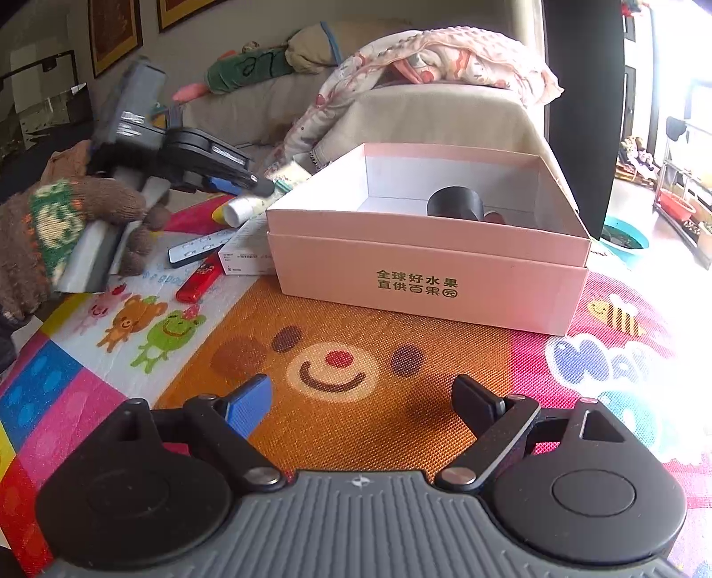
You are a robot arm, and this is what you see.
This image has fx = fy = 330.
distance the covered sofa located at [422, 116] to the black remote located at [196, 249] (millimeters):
342
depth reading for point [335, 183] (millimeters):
286
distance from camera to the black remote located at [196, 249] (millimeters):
299
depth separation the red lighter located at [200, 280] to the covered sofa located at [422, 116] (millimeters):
152
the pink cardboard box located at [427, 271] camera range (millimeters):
185
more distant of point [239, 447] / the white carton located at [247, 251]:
white carton located at [247, 251]
